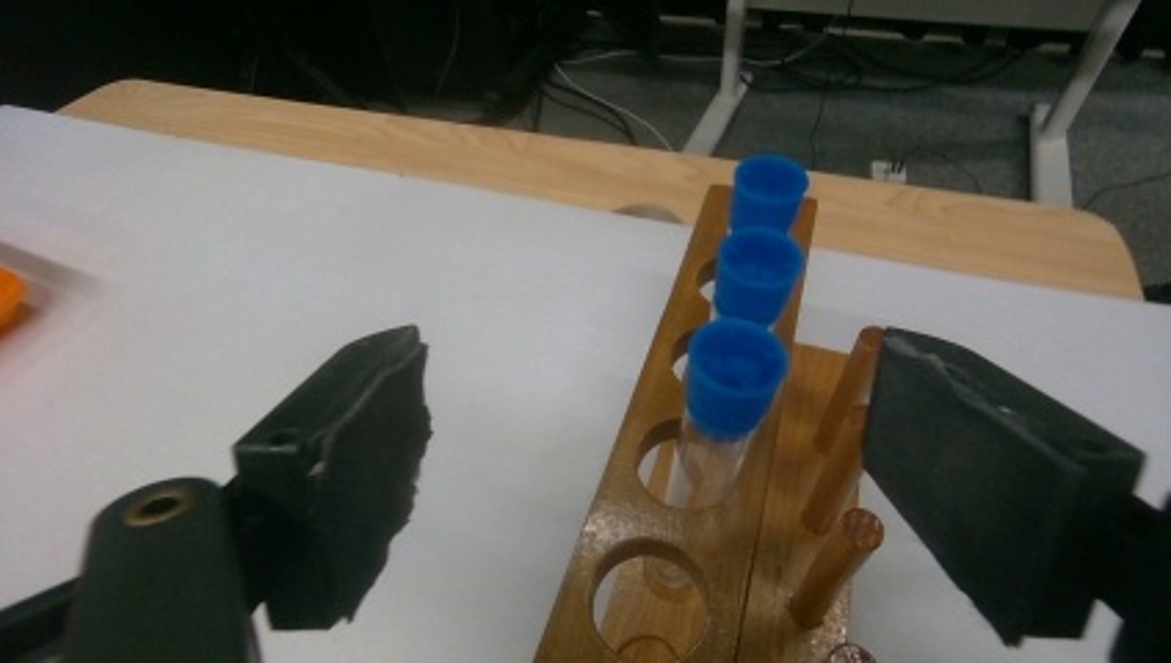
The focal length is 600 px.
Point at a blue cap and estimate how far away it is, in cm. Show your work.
Location: (738, 357)
Opposite edges: (702, 429), (754, 325)
Size in the image = sqrt((754 - 702)**2 + (429 - 325)**2) = 116 px
Physical size ~ 2.0 cm
Distance = focal length * physical size / size in the image = 600 * 2.0 / 116 = 10.3 cm
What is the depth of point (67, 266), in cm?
34.1
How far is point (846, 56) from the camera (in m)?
1.76
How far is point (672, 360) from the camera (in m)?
0.15
